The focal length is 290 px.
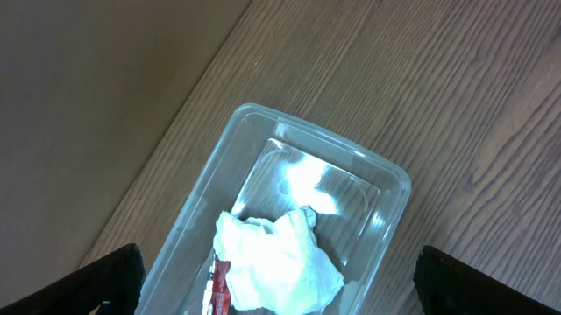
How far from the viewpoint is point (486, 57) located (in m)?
0.345

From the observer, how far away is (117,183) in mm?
395

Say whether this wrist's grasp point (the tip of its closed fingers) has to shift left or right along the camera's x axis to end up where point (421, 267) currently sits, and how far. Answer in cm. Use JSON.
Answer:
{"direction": "right", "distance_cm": 4.7}

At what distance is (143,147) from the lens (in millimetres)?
404

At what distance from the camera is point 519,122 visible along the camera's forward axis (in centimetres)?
32.5

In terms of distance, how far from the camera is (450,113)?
34.2 cm

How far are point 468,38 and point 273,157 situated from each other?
29.0 cm

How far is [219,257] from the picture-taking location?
332 millimetres

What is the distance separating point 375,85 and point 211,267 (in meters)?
0.306

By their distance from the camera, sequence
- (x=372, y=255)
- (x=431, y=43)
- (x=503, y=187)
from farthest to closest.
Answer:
(x=431, y=43) > (x=503, y=187) > (x=372, y=255)

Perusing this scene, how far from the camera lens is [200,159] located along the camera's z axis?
402 mm

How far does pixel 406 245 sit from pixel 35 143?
0.405 m

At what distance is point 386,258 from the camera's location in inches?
12.89

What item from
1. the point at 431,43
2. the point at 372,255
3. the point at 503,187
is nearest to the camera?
the point at 372,255

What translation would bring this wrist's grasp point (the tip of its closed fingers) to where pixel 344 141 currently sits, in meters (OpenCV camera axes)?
(0.061, -0.049, 0.169)

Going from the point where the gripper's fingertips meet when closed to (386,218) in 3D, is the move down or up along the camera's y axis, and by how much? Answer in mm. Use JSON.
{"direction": "down", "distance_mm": 23}

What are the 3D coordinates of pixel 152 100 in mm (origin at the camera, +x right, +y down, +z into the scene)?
(-166, -75, 375)

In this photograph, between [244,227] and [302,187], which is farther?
[302,187]

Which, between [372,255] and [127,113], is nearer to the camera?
[372,255]

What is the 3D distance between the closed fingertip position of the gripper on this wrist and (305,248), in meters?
0.230

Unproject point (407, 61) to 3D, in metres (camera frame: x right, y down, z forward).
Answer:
(0.166, -0.122, 0.364)

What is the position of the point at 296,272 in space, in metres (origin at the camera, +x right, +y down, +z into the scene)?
(0.020, 0.127, 0.309)

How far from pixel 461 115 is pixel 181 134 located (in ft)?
1.217

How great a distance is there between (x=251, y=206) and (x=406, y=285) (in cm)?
20.5

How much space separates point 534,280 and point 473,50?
26.9cm

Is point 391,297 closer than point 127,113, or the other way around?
point 391,297

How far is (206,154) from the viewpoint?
40.1 cm
